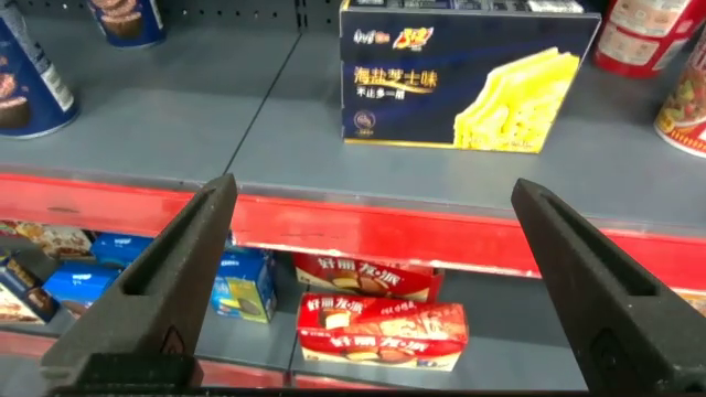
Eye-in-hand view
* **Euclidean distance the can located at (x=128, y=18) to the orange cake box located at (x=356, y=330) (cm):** 46.3
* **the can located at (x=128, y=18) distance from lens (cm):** 39.5
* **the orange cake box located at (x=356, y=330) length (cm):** 22.6
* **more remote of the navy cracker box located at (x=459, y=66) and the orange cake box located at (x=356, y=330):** orange cake box
